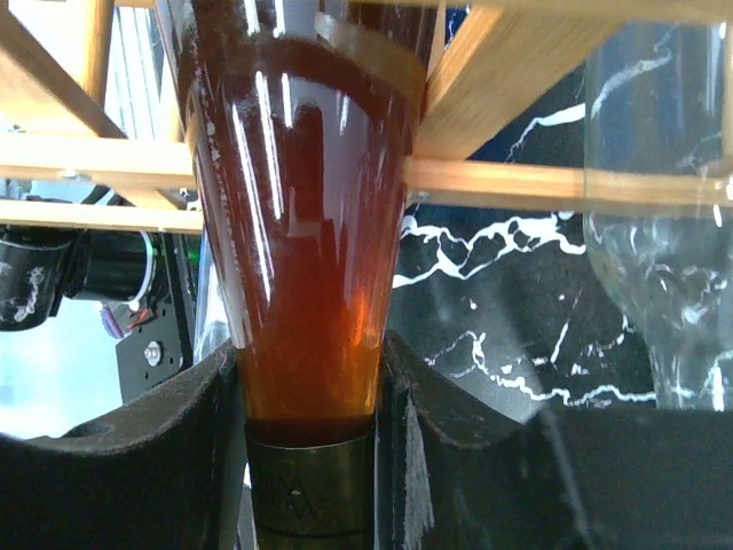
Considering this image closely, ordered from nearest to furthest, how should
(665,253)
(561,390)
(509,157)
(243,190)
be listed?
(243,190)
(665,253)
(561,390)
(509,157)

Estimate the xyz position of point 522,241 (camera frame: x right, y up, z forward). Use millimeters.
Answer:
(68, 15, 220)

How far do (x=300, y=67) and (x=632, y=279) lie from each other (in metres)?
0.158

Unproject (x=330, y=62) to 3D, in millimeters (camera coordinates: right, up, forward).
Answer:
(-6, 36, 84)

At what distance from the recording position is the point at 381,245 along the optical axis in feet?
0.336

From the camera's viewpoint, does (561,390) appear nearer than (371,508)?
No

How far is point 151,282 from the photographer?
1.292ft

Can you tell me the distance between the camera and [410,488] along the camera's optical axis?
0.073 metres

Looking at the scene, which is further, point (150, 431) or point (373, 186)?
point (373, 186)

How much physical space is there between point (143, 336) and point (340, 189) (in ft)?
1.233

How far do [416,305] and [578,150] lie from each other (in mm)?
101

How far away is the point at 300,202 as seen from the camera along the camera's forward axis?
0.091 metres

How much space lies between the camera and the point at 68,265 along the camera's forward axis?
33.0 cm

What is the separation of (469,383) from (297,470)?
0.471 ft

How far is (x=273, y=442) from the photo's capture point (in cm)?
10.3

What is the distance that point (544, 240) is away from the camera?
215 millimetres

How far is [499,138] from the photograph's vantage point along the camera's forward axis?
0.231 meters
